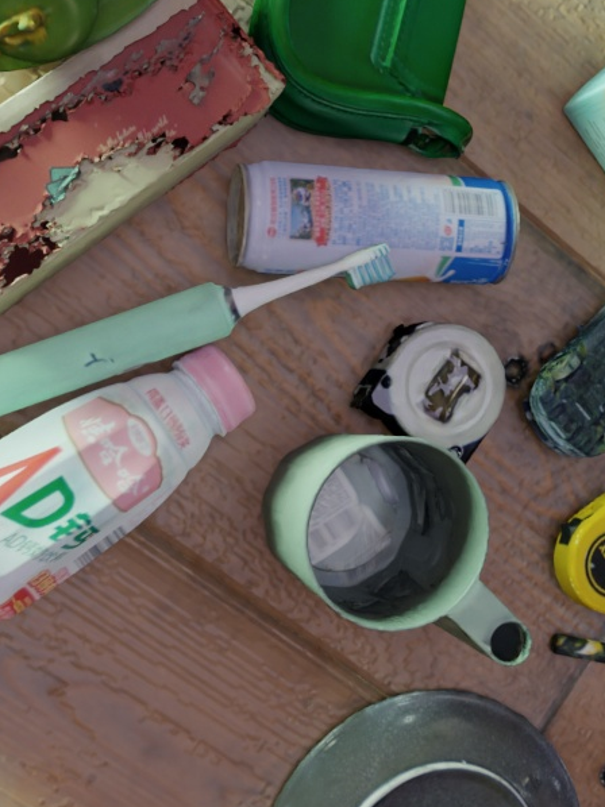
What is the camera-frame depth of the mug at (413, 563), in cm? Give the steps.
Edge pixels: (272, 551), (516, 617)
Physical size across the view ≈ 11.8 cm
Apparent size = √((516 − 272)² + (617 − 551)²) = 253 px
Focal length ≈ 1240 px
Depth = focal length × physical size ÷ apparent size = 1240 × 11.8 ÷ 253 = 57.8 cm
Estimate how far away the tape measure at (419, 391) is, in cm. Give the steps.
Edge pixels: (383, 348), (496, 420)
Physical size across the view ≈ 6.7 cm
Apparent size = √((496 − 383)² + (420 − 348)²) = 134 px
Depth = focal length × physical size ÷ apparent size = 1240 × 6.7 ÷ 134 = 62.0 cm
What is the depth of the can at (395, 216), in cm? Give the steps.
Edge pixels: (228, 216), (517, 229)
Physical size across the view ≈ 14.0 cm
Apparent size = √((517 − 228)² + (229 − 216)²) = 289 px
Depth = focal length × physical size ÷ apparent size = 1240 × 14.0 ÷ 289 = 60.1 cm
